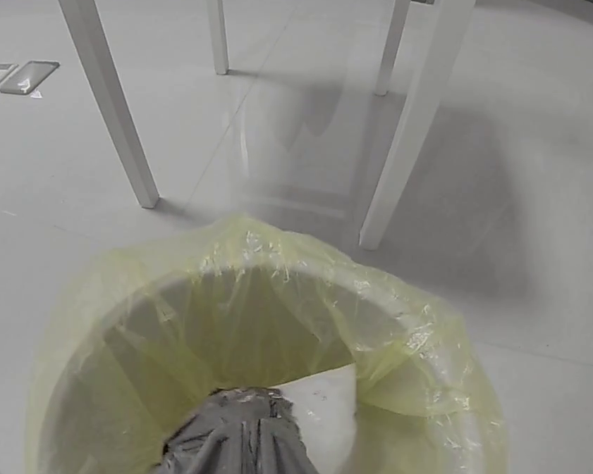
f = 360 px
Depth reading at point 307,74? Give it in inches.
29.3 inches
Can you tell how far point 486,240 is from the camera? Give it in inches.
20.8 inches
How far away from the viewer does point 575,191 sit? Give it in inches.
23.7 inches
Say the depth of point 411,420. Give it in inches.
8.2 inches
Who's farther from the camera here, point 143,425 or point 303,136?
Point 303,136
Find the distance between point 575,191 and point 486,240. Give it in inches.
10.4 inches
